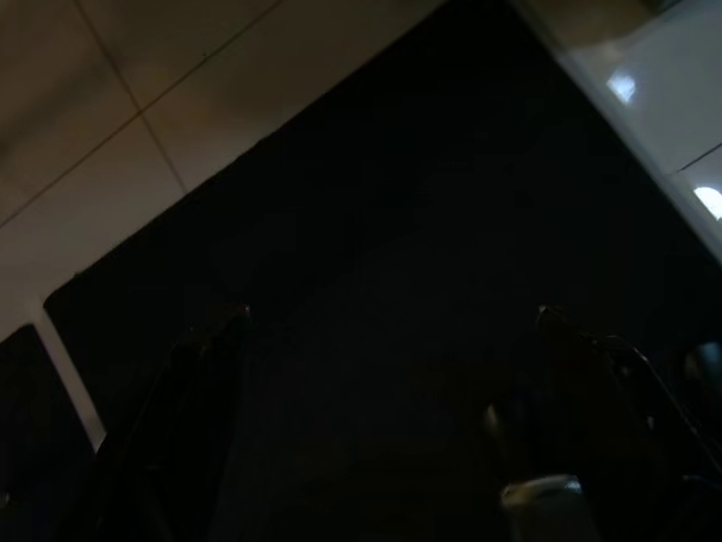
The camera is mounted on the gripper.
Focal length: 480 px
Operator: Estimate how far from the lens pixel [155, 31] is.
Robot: 781 millimetres
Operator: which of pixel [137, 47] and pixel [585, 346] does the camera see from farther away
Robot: Pixel [137, 47]
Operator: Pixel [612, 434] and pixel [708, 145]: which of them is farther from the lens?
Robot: Pixel [708, 145]
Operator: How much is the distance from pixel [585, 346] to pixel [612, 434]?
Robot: 17 millimetres
